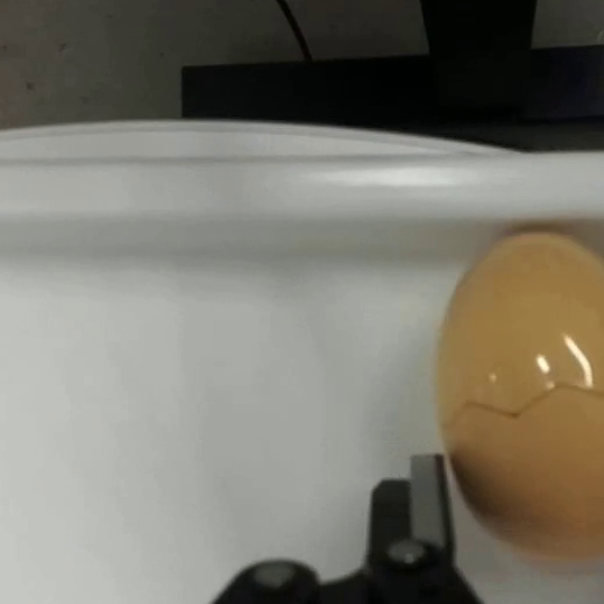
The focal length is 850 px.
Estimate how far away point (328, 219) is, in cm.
19.1
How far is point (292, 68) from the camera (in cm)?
92.0
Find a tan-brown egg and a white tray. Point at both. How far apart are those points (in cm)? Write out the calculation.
Tan-brown egg: at (558, 378), depth ~ 15.6 cm
White tray: at (6, 192), depth ~ 19.3 cm
Difference across the image ~ 12.6 cm
Depth difference = 19.3 - 15.6 = 3.7 cm
Straight-line distance = sqrt(difference across the image**2 + depth difference**2) = sqrt(12.6**2 + 3.7**2) = 13.1 cm
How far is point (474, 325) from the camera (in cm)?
16.6
